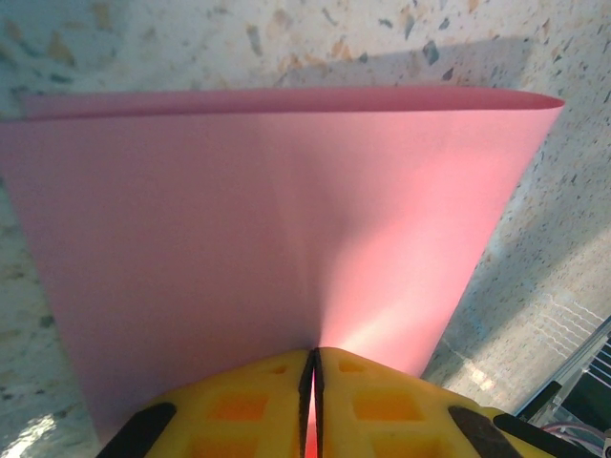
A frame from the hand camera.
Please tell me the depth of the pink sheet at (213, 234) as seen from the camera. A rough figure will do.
57mm

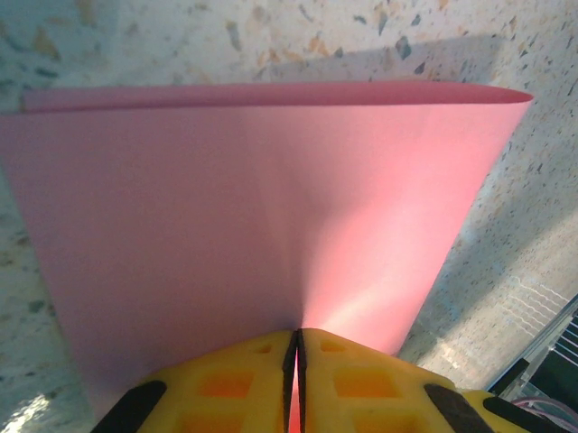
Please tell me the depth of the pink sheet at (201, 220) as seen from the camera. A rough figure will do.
57mm

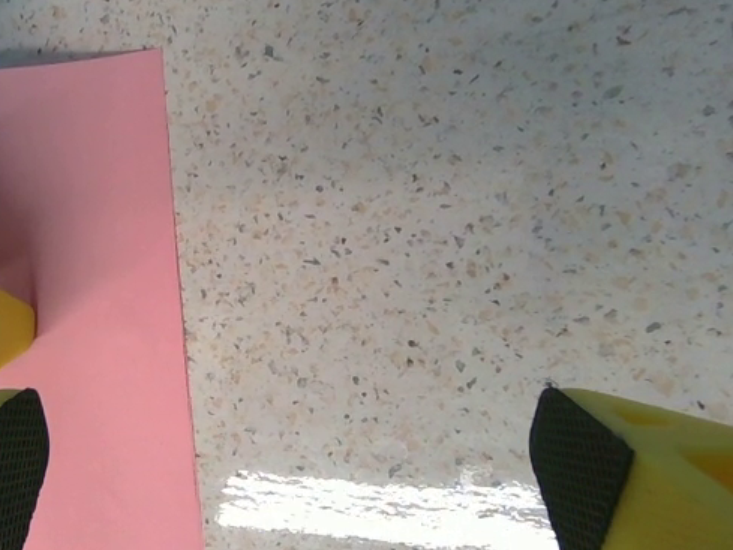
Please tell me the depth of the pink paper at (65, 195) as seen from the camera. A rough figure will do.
228mm

